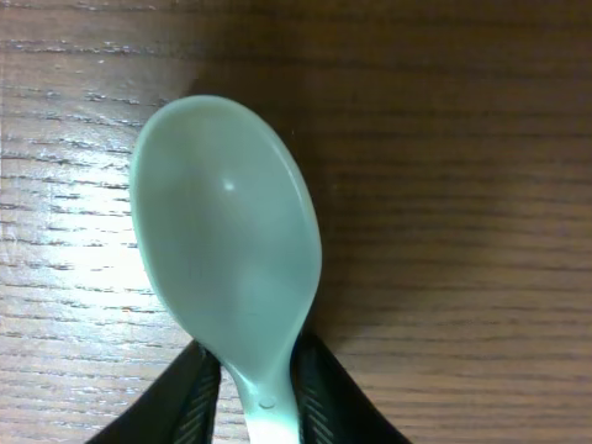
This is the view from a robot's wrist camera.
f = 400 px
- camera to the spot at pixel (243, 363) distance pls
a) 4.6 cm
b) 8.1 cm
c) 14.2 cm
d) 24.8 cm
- b)
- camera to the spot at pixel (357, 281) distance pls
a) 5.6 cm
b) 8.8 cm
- b)
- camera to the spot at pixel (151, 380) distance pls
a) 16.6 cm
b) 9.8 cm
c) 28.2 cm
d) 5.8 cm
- b)
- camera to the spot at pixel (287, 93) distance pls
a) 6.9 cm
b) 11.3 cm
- a)
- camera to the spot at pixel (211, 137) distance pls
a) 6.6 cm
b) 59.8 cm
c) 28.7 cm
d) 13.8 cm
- a)
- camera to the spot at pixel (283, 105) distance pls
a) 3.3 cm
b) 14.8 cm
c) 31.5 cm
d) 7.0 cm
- d)
